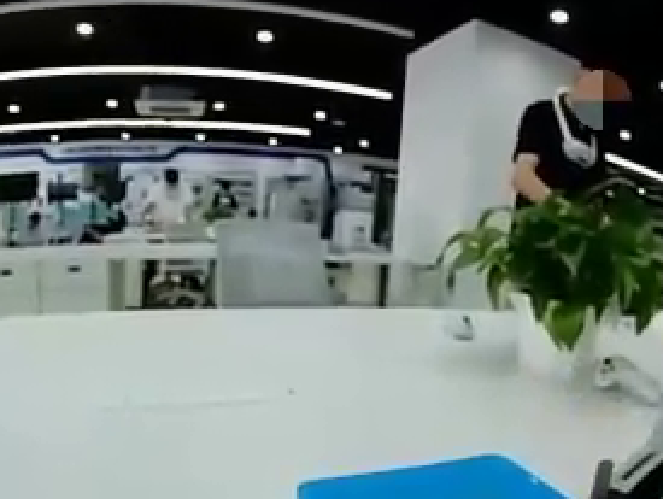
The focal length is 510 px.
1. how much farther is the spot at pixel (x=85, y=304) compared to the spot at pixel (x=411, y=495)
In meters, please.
The spot at pixel (x=85, y=304) is farther from the camera than the spot at pixel (x=411, y=495) by 2.10 meters.
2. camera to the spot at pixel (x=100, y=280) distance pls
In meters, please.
The depth at the spot at pixel (x=100, y=280) is 2.45 meters.
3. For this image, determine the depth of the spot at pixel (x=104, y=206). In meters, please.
Measured from the camera, the spot at pixel (x=104, y=206) is 5.04 meters away.
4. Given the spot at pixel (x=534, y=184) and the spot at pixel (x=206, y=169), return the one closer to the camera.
Between the spot at pixel (x=534, y=184) and the spot at pixel (x=206, y=169), the one more in the foreground is the spot at pixel (x=534, y=184).
